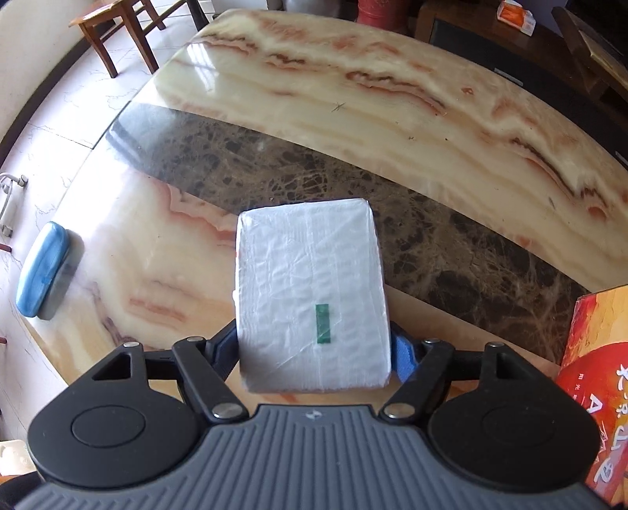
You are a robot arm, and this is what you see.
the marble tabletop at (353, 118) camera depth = 12 inches.
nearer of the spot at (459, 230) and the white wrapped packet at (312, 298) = The white wrapped packet at (312, 298).
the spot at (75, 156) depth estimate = 34 inches.
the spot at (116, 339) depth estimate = 10 inches.
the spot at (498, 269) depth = 10 inches.
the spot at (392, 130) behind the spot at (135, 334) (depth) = 2 inches.
